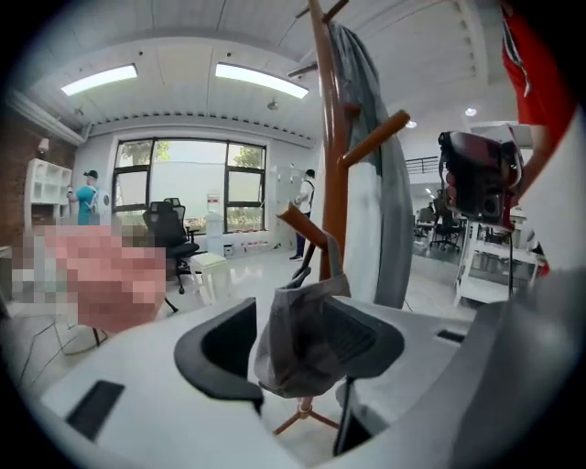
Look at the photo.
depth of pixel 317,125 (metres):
2.8
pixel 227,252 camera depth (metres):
2.7
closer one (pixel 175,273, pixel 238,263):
pixel 175,273
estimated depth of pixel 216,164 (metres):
2.7
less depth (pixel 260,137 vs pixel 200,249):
pixel 200,249
